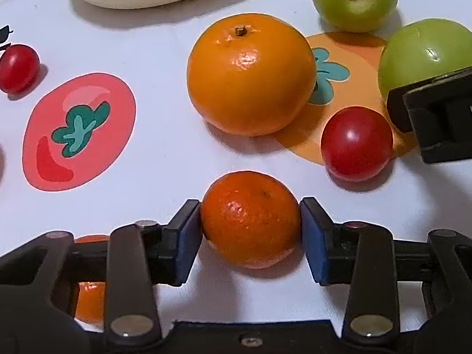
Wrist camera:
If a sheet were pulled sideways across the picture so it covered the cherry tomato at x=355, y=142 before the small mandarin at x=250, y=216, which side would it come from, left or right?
Right.
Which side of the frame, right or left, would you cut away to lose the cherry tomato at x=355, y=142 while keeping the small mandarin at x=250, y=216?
Right.
